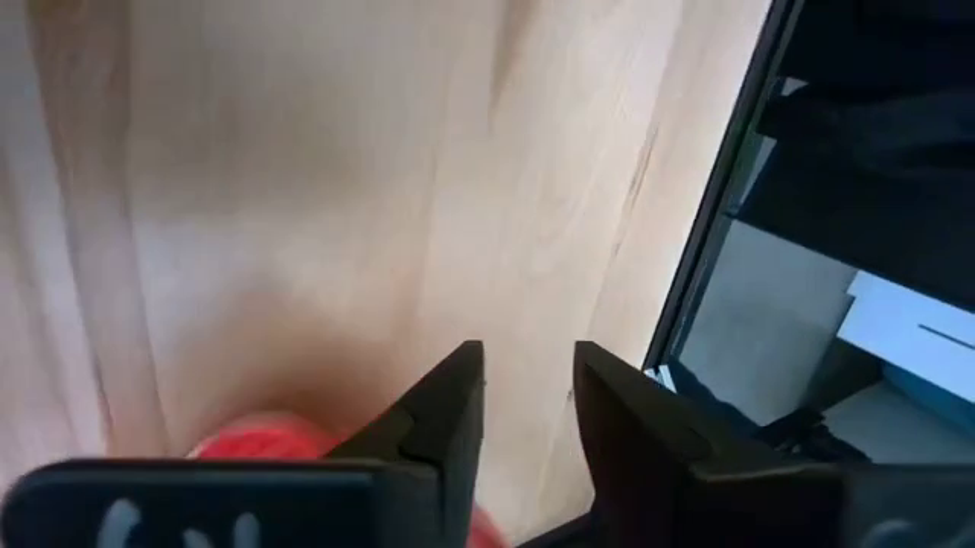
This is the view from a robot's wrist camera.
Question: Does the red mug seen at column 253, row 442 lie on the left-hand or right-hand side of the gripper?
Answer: left

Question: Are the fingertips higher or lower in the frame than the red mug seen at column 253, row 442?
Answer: higher

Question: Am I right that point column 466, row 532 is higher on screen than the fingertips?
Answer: no

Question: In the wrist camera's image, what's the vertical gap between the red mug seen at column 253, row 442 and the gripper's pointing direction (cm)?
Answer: down 4.3

